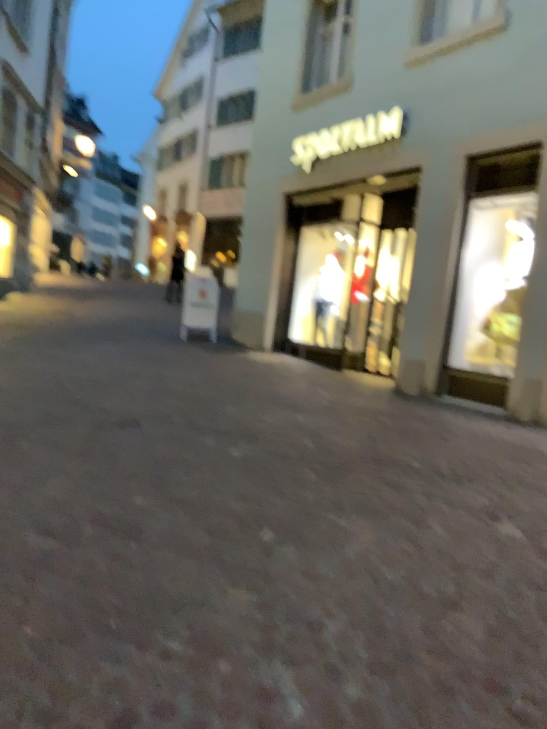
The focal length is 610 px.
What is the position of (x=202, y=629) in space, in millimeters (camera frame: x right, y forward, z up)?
(-245, 2133, -954)

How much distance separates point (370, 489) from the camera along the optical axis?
11.6 feet

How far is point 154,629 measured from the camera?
213 cm

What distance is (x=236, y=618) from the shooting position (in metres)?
2.21

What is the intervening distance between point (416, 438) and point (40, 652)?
10.6 ft

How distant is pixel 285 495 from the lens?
3414 mm

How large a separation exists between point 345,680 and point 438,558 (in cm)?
99

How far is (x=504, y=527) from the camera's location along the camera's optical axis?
3.09 m

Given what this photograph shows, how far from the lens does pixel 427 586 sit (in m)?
2.50

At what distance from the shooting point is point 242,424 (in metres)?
4.71

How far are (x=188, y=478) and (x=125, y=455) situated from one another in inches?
22.3

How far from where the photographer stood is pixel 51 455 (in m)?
3.92

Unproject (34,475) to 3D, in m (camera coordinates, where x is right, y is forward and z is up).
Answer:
(-1.40, 3.57, -0.70)

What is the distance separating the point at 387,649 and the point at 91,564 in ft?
4.15

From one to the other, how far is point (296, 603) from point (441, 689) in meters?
0.62

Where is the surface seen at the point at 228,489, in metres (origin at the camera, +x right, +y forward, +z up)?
(-0.25, 3.46, -0.76)

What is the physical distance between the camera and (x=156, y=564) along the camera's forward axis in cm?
260
